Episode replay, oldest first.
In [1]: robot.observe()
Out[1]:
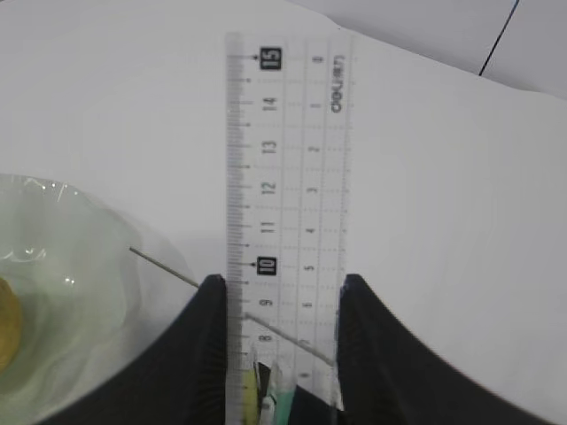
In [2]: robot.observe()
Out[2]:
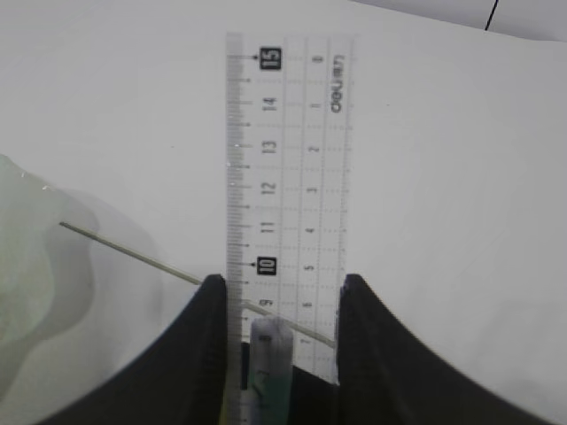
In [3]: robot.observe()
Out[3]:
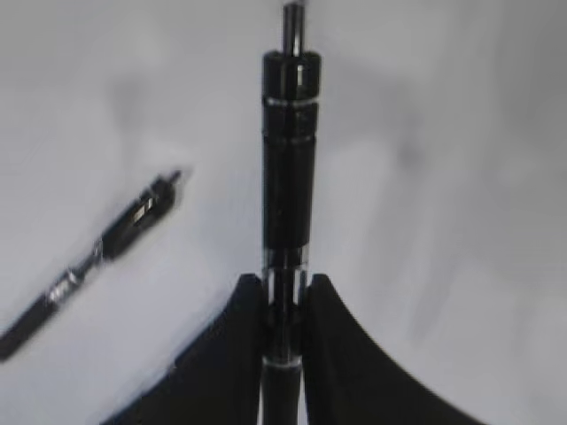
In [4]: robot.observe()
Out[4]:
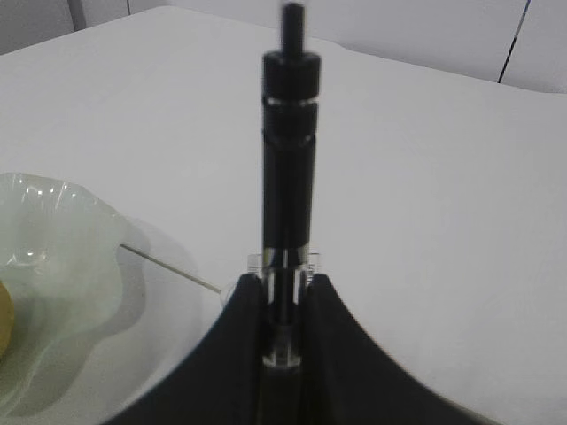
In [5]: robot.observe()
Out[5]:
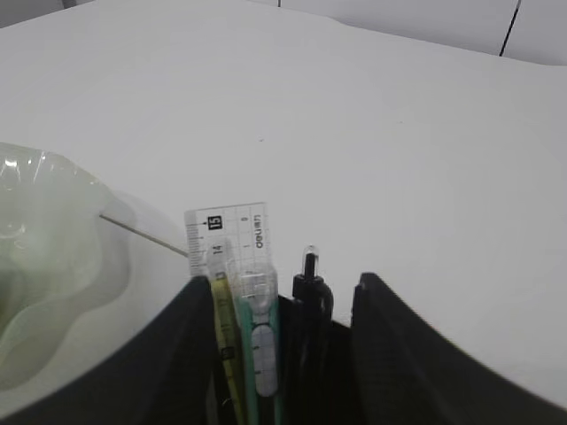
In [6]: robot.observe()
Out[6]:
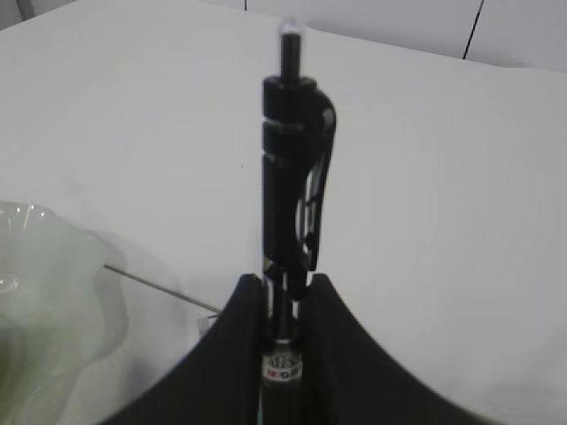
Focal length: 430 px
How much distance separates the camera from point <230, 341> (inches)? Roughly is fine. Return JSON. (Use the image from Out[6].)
{"answer_in": 3}
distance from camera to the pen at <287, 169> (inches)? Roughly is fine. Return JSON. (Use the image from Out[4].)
{"answer_in": 4}
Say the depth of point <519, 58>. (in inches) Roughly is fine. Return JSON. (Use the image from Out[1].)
{"answer_in": 27}
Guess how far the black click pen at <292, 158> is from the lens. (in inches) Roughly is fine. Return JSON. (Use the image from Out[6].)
{"answer_in": 4}
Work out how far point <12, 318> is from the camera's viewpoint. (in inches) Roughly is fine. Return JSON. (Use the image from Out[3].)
{"answer_in": 9}
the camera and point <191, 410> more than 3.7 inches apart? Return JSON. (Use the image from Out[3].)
{"answer": false}
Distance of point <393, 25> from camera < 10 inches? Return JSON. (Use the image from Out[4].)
{"answer": false}
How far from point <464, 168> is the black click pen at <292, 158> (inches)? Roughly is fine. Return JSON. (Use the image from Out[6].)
{"answer_in": 17}
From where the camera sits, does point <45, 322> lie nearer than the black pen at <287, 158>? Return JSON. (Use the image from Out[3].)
{"answer": false}
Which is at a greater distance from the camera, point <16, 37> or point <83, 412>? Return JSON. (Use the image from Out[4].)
{"answer": "point <16, 37>"}
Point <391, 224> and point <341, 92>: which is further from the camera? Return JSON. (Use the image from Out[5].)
{"answer": "point <341, 92>"}
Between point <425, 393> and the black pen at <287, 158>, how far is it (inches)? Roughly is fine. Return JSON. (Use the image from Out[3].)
{"answer_in": 2}
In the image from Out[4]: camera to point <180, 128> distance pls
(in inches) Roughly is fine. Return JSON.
{"answer_in": 21}
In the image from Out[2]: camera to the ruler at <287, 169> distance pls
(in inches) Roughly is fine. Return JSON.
{"answer_in": 4}
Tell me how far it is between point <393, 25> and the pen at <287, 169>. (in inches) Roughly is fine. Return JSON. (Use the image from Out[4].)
{"answer_in": 29}
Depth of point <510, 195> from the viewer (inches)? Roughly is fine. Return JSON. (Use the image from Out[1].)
{"answer_in": 20}
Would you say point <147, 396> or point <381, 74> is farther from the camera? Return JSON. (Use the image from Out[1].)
{"answer": "point <381, 74>"}
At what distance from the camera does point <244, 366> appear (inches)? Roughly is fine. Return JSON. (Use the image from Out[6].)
{"answer_in": 3}
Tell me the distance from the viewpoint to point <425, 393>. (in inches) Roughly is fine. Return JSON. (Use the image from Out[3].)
{"answer_in": 3}
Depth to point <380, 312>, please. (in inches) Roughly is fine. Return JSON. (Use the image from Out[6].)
{"answer_in": 13}
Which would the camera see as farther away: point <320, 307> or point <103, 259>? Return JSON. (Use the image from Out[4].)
{"answer": "point <103, 259>"}
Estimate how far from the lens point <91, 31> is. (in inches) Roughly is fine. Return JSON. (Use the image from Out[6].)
{"answer_in": 28}
